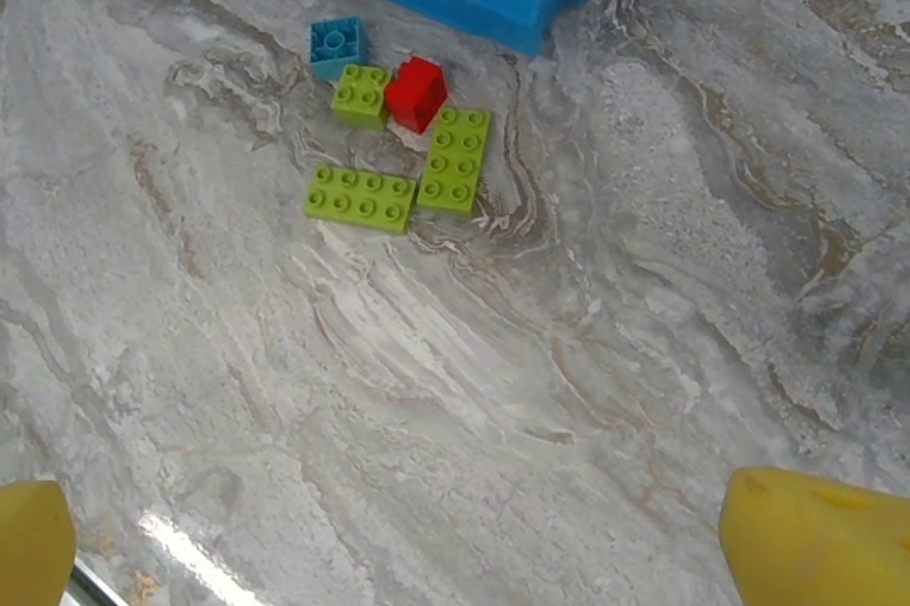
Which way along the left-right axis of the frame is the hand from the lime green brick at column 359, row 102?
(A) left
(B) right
(B)
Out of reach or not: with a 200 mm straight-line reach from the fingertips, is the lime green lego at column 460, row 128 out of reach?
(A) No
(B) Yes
(B)
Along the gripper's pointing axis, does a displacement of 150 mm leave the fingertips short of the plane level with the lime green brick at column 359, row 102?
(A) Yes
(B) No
(A)
